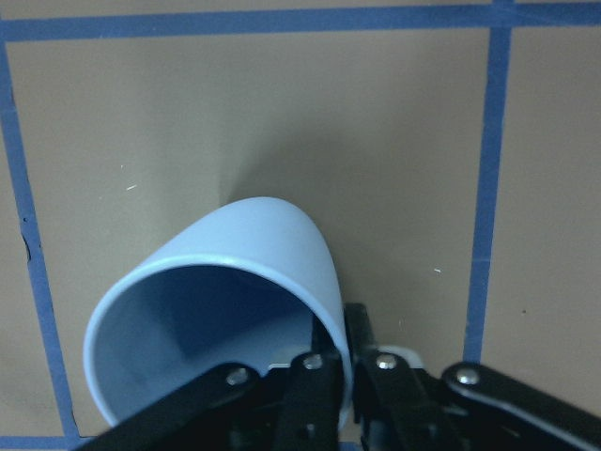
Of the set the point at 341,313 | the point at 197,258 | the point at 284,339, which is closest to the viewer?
the point at 197,258

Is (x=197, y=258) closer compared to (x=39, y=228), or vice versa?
(x=197, y=258)

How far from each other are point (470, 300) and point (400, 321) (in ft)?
0.13

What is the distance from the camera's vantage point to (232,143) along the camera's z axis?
8.60 inches

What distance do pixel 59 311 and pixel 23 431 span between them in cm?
9.1

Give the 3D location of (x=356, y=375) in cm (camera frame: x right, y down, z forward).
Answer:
(1.4, 4.3, 12.4)

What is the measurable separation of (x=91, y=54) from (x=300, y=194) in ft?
0.40

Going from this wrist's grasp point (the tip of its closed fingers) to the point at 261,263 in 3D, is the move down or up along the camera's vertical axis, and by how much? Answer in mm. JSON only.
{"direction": "up", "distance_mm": 28}

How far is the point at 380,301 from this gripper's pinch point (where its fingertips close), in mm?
83

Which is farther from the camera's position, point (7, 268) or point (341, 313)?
point (7, 268)

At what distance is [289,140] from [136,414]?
150 millimetres

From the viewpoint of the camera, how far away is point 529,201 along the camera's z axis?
21.9 centimetres

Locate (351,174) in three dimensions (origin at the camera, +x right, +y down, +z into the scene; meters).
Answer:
(0.022, -0.025, 0.220)

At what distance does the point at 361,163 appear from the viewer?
0.715 ft

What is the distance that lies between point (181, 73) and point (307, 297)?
14.1cm

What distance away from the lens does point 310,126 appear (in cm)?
21.4

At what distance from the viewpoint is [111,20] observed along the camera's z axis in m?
0.21

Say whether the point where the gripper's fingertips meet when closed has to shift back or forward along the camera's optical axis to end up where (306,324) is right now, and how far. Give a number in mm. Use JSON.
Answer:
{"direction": "forward", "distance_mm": 46}

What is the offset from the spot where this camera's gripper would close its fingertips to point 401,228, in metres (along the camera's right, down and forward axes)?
(0.036, -0.036, 0.067)

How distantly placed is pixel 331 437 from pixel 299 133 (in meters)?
0.15

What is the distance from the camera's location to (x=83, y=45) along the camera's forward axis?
0.21 meters

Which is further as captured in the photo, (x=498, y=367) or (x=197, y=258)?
(x=498, y=367)

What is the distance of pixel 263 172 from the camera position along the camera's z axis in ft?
0.73

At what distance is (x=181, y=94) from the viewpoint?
21.3 cm

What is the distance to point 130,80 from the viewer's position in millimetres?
213

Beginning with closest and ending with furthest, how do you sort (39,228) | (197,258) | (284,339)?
(197,258) < (284,339) < (39,228)

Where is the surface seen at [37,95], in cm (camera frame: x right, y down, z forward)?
(-13.4, -6.4, 21.7)
